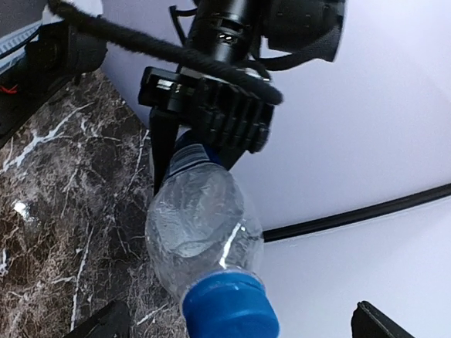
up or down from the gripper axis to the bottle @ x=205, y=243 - Up.
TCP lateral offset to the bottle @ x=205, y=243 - Left by 0.014 m.
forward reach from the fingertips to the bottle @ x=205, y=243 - 0.017 m.
